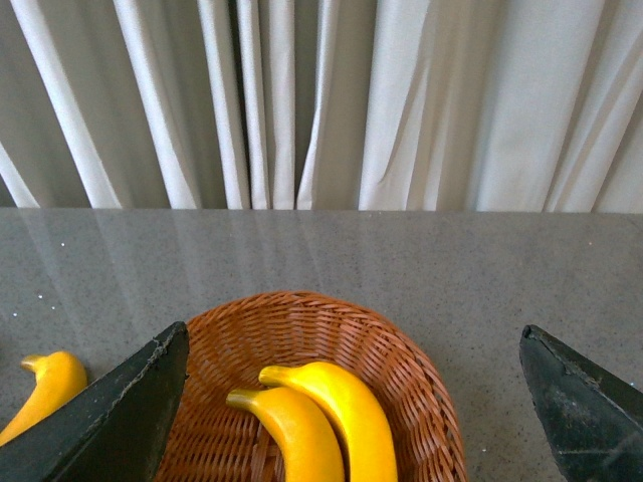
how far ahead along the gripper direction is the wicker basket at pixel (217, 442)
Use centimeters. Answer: 11.2 centimeters
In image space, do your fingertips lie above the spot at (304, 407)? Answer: yes
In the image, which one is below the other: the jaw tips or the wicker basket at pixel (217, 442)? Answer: the wicker basket at pixel (217, 442)
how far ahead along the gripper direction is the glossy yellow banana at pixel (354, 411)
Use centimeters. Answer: 10.9 centimeters
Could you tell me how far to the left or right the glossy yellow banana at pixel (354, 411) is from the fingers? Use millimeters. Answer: 15 millimeters right
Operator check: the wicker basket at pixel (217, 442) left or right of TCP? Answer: left
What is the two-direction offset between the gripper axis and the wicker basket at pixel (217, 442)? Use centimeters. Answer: 8.8 centimeters left and 21.4 centimeters down
